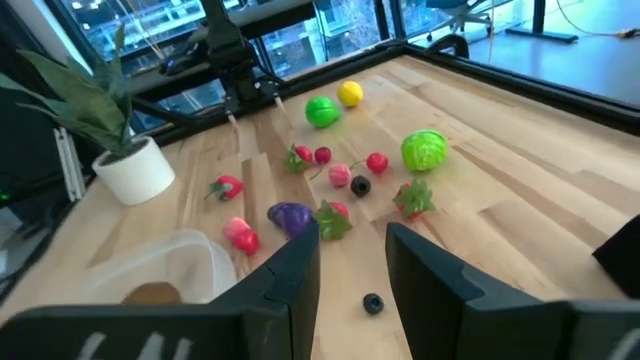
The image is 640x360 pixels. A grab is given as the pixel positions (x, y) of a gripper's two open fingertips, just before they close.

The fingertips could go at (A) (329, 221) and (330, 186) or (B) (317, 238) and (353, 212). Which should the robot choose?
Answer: B

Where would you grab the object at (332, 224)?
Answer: [[274, 248], [309, 204]]

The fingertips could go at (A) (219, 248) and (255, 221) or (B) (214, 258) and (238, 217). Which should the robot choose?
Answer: A

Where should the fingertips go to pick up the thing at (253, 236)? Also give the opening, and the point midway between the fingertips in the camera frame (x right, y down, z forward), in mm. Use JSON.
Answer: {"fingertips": [[225, 253], [261, 228]], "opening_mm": 47, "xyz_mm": [-91, 64, 356]}

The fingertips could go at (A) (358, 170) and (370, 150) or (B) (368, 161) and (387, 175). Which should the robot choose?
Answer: B

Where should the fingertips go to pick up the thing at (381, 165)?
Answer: [[363, 176], [391, 158]]

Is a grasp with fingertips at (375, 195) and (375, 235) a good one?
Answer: No

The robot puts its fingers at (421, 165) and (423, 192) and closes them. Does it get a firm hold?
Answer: No

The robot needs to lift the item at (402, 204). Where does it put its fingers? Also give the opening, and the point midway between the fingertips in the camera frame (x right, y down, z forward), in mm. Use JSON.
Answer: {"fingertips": [[386, 218], [442, 193]], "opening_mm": 61, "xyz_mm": [86, 23, 318]}

